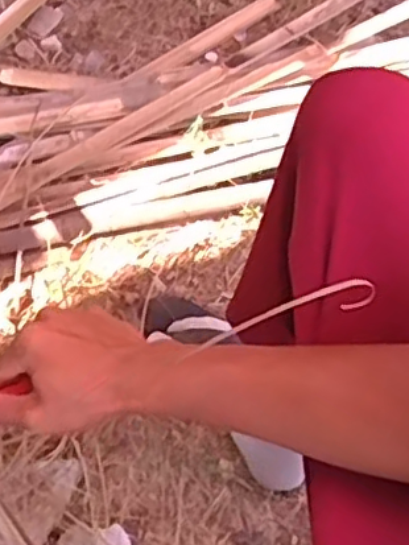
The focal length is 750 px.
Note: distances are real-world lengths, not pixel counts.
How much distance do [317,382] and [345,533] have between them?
0.119 m

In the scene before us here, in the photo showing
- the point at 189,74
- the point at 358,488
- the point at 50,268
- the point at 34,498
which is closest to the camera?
the point at 358,488

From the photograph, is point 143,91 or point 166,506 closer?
point 166,506

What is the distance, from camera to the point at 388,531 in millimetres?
513

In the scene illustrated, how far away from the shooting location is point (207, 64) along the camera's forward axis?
107.3 cm

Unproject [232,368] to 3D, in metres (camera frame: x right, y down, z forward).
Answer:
(0.019, 0.062, 0.499)

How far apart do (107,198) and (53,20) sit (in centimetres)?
35.1

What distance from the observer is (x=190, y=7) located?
44.51 inches

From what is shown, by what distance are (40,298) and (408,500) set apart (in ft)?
1.790

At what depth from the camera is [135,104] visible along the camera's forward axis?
1.017m

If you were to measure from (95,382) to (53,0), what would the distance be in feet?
2.690

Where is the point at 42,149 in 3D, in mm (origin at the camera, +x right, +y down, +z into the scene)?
(-216, -164, 991)

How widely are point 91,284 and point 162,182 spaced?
0.162 meters

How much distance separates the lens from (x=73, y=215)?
94.8 cm

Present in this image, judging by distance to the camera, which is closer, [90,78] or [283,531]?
[283,531]

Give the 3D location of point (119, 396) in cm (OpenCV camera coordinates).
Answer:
(-5.7, 8.3, 51.9)

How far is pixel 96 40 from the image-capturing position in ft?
3.613

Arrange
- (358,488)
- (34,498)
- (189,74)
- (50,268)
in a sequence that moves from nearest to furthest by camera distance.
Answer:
1. (358,488)
2. (34,498)
3. (50,268)
4. (189,74)

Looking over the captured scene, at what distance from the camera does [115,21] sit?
1117mm

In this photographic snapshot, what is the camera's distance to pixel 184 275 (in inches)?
37.32

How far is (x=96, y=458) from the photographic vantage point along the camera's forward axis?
85.5 centimetres

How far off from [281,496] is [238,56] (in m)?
0.572
